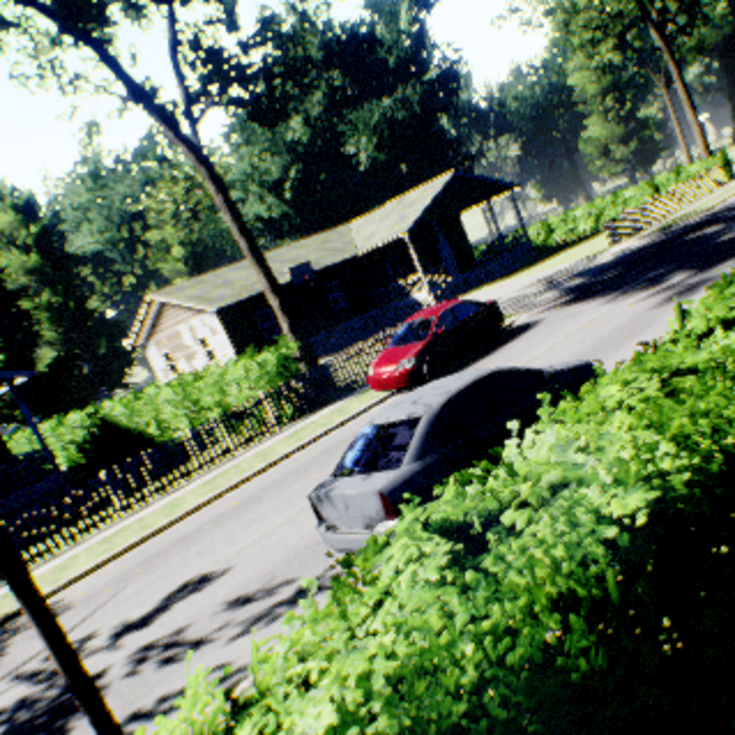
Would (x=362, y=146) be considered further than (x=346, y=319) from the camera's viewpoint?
Yes

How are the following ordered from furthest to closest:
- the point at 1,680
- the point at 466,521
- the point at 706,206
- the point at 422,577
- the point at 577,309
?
the point at 706,206, the point at 577,309, the point at 1,680, the point at 466,521, the point at 422,577

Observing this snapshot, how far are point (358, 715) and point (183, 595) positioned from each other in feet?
30.9

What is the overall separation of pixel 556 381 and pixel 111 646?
7.21 metres

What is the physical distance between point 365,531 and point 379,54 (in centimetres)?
6111

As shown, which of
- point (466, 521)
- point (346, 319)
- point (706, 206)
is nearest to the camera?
point (466, 521)

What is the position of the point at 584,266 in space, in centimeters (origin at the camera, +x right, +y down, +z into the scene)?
(951, -433, 3165)

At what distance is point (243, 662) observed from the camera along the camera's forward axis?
8124 mm

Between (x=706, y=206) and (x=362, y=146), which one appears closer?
(x=706, y=206)

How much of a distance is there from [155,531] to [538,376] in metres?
9.71

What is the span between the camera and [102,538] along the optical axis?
17.5m

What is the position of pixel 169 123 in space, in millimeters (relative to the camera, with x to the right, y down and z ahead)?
(-5989, -7459, 24301)

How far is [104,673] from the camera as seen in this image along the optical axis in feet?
31.3

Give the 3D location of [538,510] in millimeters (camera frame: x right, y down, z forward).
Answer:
(949, 795, 3942)

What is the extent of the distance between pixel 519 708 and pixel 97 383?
7444 centimetres

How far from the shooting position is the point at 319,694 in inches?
108

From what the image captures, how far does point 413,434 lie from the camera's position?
28.7ft

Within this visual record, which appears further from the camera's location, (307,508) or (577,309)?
(577,309)

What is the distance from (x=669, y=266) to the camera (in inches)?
874

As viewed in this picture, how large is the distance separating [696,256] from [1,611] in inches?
793

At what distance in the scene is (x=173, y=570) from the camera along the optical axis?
41.9ft

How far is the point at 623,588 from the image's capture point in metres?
3.26

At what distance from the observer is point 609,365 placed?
1385 centimetres
